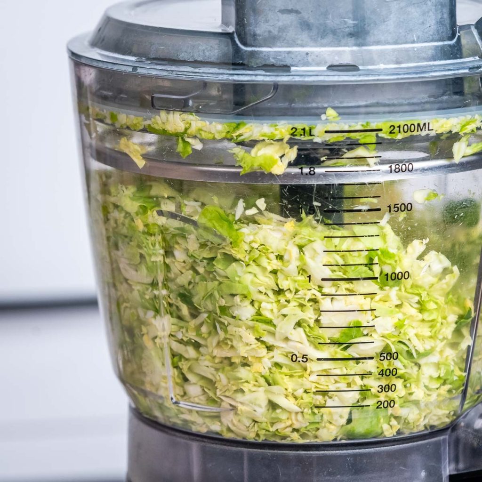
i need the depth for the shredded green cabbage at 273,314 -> approx. 41.2 centimeters
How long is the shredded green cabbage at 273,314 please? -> approx. 15.2 centimeters
